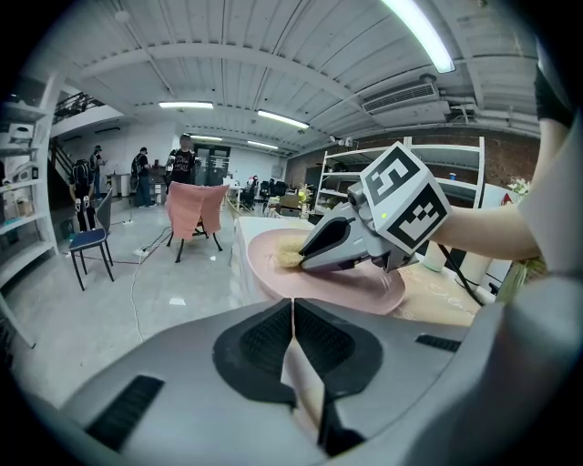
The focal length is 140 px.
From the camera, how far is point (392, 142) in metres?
2.07

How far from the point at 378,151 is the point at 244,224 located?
2.50 m

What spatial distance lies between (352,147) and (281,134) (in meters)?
3.06

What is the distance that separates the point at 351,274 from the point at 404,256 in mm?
98

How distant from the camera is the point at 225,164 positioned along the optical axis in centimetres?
491.1

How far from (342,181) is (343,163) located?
46.1 centimetres

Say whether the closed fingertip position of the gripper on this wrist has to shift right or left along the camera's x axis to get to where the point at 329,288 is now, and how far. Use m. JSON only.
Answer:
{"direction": "right", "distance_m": 0.043}

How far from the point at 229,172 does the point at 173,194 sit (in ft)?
15.29

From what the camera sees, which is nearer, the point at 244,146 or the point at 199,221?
the point at 199,221

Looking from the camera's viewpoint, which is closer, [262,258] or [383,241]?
[383,241]

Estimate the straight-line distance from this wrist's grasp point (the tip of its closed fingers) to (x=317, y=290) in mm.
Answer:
68

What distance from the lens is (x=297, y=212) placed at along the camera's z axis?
1.24 meters

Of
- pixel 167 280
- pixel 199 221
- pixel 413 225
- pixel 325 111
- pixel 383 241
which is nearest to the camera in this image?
pixel 413 225

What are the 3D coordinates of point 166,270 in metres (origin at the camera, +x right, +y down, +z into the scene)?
(-1.285, 0.409, 1.093)

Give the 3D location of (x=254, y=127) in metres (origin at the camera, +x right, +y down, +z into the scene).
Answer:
(-1.295, -3.621, 4.070)

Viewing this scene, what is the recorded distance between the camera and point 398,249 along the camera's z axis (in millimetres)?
117

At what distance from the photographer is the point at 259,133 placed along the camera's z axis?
451.4 cm

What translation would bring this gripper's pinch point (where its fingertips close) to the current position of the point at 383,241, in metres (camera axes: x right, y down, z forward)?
(0.086, -0.043, 0.015)

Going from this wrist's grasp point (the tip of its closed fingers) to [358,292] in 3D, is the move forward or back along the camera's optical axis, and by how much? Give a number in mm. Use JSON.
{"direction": "forward", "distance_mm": 57}

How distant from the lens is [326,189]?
3184 millimetres

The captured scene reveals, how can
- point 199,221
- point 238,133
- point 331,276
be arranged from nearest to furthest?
point 331,276, point 199,221, point 238,133

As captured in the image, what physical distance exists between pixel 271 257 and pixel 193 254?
1.75 metres

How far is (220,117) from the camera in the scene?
10.976 ft

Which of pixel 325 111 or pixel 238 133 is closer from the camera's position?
pixel 325 111

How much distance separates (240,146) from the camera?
15.726 feet

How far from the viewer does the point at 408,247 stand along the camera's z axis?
11.1 cm

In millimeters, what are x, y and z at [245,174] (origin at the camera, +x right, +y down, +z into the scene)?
(-1835, -2264, 5099)
